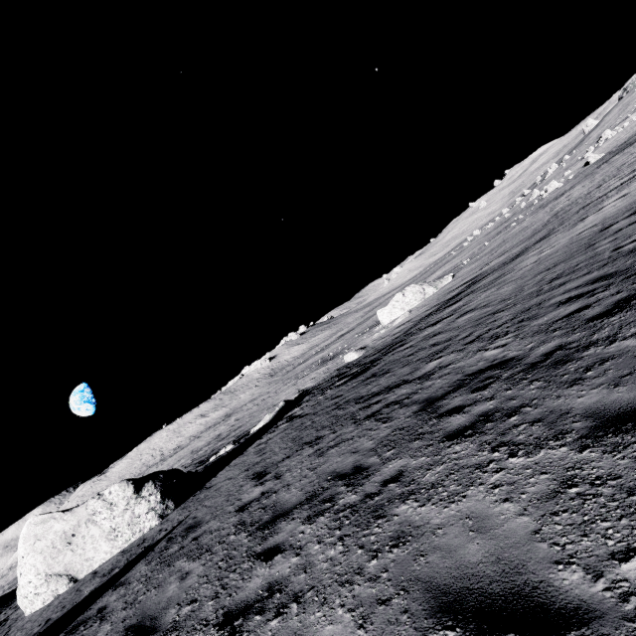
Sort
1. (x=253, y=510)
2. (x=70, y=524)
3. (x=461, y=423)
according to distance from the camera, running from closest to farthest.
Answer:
(x=461, y=423), (x=253, y=510), (x=70, y=524)

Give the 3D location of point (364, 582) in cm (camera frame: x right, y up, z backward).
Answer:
(50, -288, -345)

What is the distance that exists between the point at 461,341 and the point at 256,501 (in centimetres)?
823

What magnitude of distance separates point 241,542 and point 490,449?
495 centimetres

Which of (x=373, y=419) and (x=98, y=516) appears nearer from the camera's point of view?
(x=373, y=419)

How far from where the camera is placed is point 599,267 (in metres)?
9.43

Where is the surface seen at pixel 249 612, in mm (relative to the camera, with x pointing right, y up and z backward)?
(-870, -3768, -4066)

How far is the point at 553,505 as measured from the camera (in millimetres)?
3018

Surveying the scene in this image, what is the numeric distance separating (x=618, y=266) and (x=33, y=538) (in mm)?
20021

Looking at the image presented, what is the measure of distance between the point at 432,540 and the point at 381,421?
4.76m

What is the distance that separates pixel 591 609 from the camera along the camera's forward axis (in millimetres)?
2117

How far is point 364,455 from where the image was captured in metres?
6.72

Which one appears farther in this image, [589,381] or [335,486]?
[335,486]

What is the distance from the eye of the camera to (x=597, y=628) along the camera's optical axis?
2.01m

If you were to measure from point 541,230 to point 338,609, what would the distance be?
29.7 meters

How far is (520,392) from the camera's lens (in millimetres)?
5469

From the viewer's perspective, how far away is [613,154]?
38.9m

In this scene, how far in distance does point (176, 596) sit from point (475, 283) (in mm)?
23020

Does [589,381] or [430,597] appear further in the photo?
[589,381]

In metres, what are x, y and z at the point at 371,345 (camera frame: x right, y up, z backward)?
(4.71, -2.42, -28.16)

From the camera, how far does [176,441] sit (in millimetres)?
69125

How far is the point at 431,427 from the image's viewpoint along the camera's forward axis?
6137 mm

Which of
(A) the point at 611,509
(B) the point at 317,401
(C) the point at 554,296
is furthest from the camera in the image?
(B) the point at 317,401
